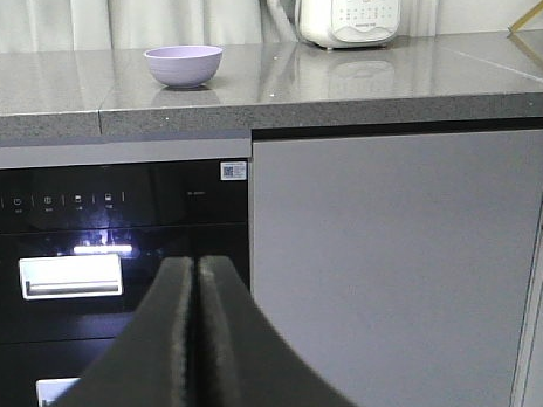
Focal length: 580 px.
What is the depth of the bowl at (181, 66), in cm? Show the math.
Actual size ≈ 11.3 cm
Edges: (149, 66), (218, 66)
Size in pixels = 218 - 149 = 69 px
Distance from the camera = focal length · actual size / size in pixels = 580 · 11.3 / 69 = 95.0 cm
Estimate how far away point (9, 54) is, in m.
1.44
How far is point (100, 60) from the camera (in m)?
1.31
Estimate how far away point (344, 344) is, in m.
1.01
